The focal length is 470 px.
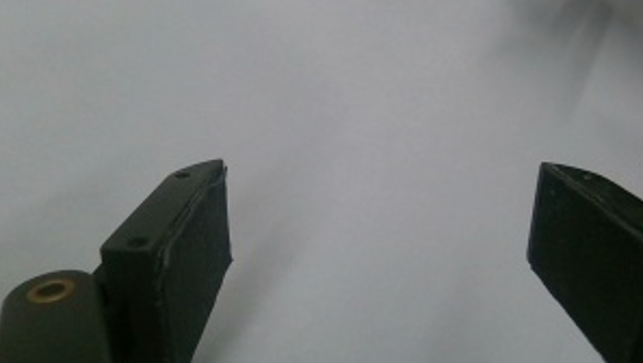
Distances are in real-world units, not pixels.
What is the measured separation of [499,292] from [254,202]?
104 mm

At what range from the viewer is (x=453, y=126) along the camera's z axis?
0.224 metres

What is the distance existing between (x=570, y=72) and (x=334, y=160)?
0.193 meters

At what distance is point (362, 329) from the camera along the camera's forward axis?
0.156 m

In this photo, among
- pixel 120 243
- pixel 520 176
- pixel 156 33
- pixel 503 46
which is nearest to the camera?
pixel 120 243

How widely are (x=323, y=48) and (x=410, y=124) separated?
53 millimetres

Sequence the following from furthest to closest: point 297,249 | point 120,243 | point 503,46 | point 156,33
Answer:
point 503,46 → point 156,33 → point 297,249 → point 120,243

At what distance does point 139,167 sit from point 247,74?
0.200 ft

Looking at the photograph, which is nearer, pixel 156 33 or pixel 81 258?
pixel 81 258

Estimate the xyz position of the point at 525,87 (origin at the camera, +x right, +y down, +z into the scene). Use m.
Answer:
(0.115, -0.053, 0.264)

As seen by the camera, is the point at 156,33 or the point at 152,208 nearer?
the point at 152,208

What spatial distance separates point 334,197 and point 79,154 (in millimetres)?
87

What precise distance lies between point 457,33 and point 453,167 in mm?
96

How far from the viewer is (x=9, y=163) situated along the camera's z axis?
0.140 m

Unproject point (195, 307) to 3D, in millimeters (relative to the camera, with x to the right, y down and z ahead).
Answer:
(-22, 22, 83)

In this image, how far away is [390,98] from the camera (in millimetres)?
217

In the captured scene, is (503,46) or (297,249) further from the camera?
(503,46)

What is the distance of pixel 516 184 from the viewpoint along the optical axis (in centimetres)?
22.2

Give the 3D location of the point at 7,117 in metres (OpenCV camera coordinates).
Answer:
(-0.097, -0.020, 0.147)

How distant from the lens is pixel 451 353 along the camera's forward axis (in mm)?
165

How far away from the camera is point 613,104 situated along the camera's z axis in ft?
0.960

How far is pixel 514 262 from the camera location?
0.645ft

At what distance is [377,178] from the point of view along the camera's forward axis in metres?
0.191
